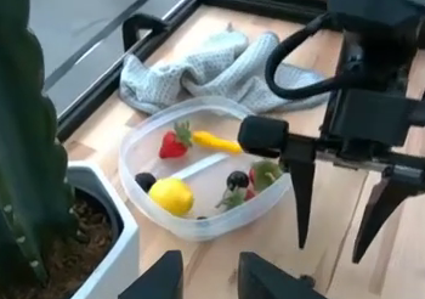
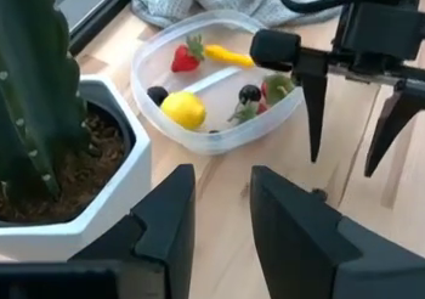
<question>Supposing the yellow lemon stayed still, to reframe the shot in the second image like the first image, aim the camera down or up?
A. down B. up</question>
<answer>B.</answer>
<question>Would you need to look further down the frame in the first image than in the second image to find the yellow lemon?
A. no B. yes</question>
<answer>B.</answer>
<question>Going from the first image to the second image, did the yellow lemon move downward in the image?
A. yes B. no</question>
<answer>B.</answer>
